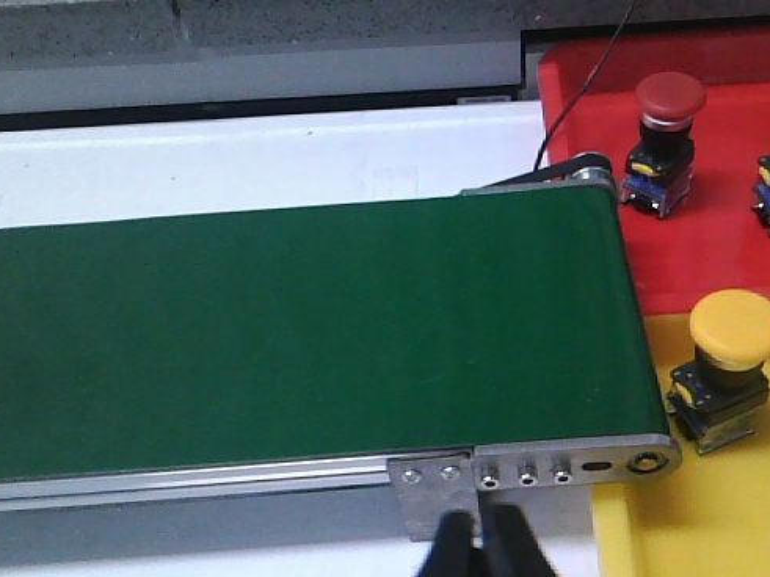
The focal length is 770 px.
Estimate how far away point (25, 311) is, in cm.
35.6
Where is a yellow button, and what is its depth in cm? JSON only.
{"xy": [736, 325], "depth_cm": 31.5}
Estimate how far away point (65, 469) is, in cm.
30.2
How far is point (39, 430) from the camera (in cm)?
31.4
